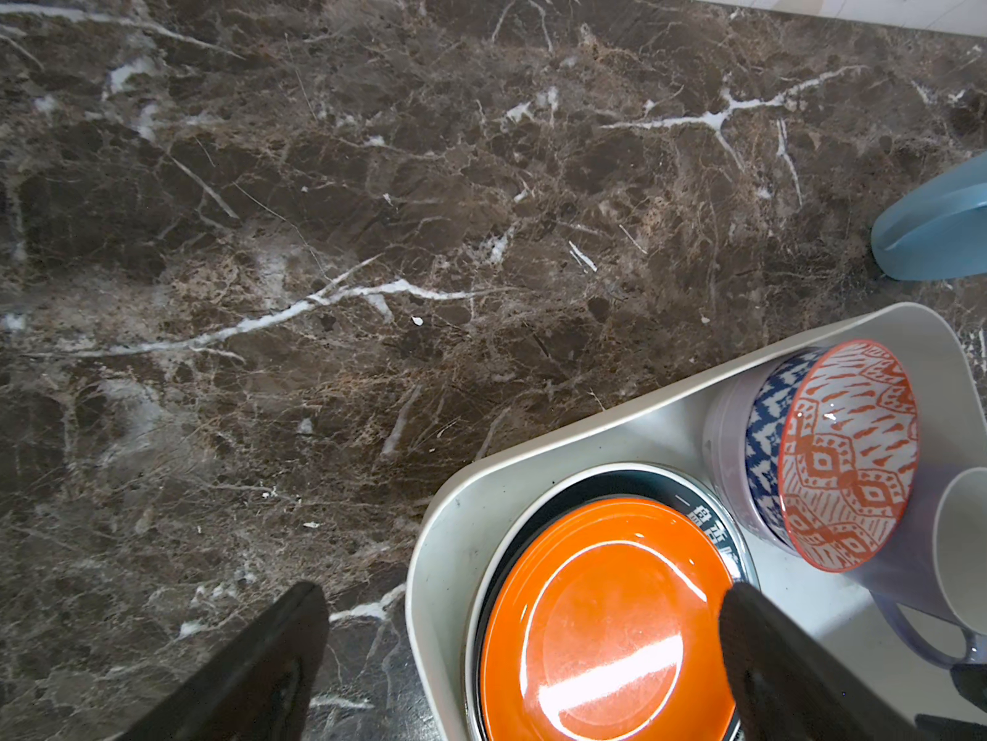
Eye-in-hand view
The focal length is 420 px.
Input: How much should the claw move across and up or down to aim at the orange plate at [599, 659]? Round it.
Output: About 4 cm right and 14 cm down.
Input: Would the hand remain short of the orange plate following a 15 cm forward move along its axis? Return a boolean.
Output: false
Input: Tell me the horizontal and vertical moves to align the end effector with the light blue mug. Round it.
Output: The offset is 31 cm right and 4 cm up.
Input: Which way must you shift to be aligned with the bowl at [612, 492]: left or right?
Output: Confirmed: right.
Input: What forward distance along the tool axis separates the fingertips from the light blue mug? Round it.
Output: 23 cm ahead.
Input: Is the bowl at [612, 492] beyond where the jaws end up after a 5.1 cm advance along their pointing direction? Return a boolean.
Output: true
